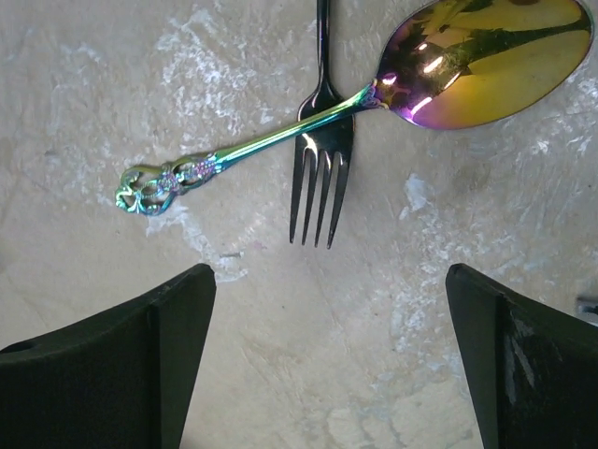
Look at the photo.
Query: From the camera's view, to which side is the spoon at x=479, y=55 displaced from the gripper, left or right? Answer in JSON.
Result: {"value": "right"}
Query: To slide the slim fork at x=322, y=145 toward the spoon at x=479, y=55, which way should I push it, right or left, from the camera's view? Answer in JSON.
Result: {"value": "right"}
